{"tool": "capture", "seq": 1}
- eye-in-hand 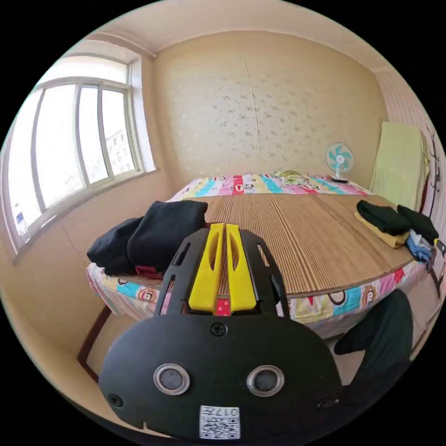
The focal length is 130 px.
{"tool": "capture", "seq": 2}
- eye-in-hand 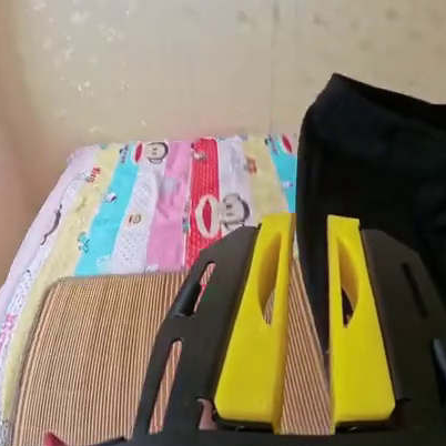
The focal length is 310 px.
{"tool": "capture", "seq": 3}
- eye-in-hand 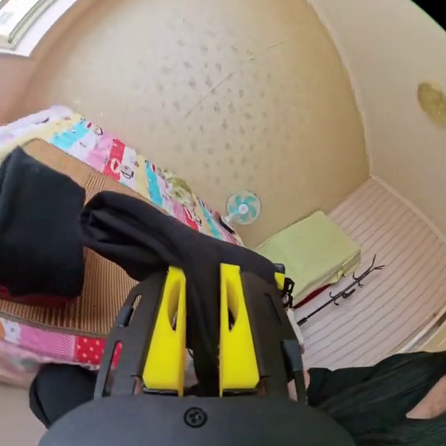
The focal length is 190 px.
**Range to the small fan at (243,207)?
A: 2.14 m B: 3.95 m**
A: 2.14 m

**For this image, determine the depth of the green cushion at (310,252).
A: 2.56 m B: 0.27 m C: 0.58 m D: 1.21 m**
A: 2.56 m

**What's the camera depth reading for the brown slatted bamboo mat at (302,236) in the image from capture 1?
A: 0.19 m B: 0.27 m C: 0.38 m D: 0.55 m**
D: 0.55 m

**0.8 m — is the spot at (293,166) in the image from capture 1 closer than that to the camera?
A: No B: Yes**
A: No

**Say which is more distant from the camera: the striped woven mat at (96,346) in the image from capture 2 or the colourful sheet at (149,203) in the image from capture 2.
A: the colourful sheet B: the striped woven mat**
A: the colourful sheet

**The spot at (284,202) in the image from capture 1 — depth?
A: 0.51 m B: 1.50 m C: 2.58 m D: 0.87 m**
D: 0.87 m

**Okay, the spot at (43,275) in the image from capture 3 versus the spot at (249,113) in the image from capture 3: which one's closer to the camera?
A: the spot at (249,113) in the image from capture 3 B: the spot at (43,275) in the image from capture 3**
B: the spot at (43,275) in the image from capture 3

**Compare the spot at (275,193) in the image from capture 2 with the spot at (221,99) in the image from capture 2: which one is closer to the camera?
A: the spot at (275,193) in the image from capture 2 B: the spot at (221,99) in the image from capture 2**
A: the spot at (275,193) in the image from capture 2

